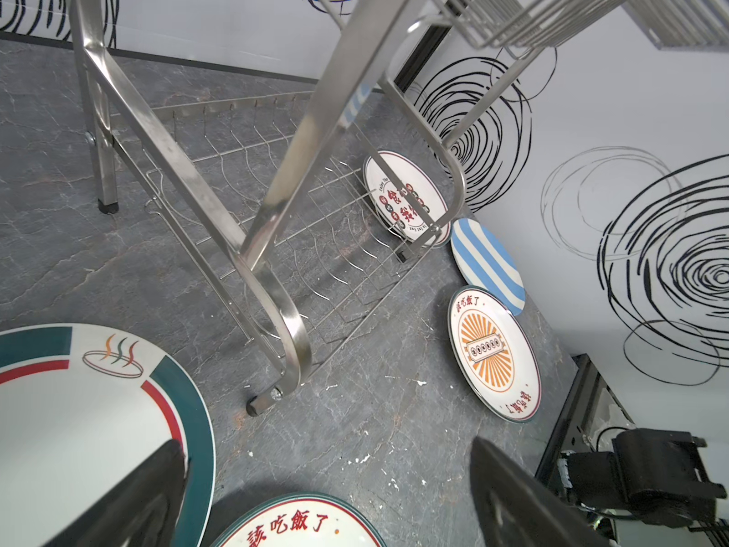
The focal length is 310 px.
Measured from the camera, the teal-and-red-rimmed plate at 12,426 is 199 mm away.
To reach the teal-and-red-rimmed plate at 12,426, the hand has to go left.
